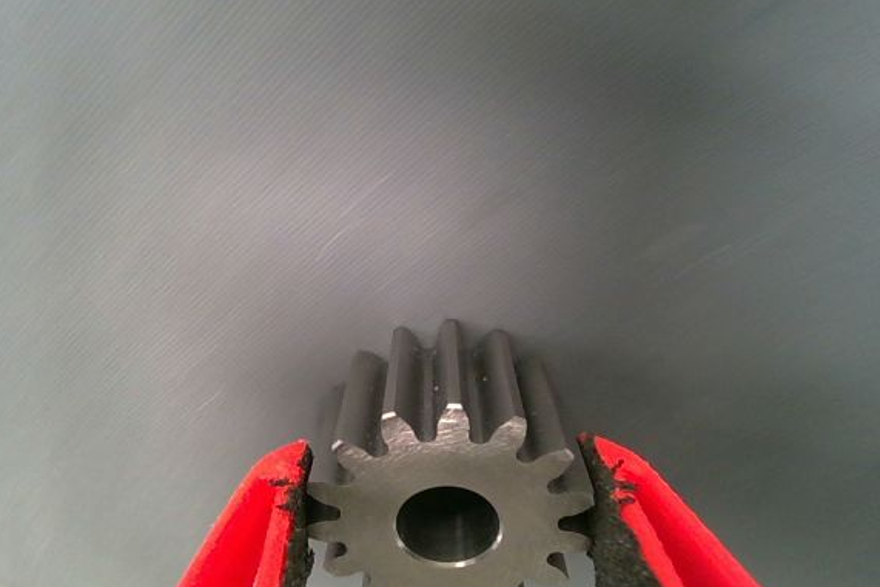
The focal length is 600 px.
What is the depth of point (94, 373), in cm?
11.0
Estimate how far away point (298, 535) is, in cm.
7.6
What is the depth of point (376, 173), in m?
0.09
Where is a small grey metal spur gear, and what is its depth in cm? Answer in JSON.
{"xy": [452, 510], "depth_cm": 9.3}
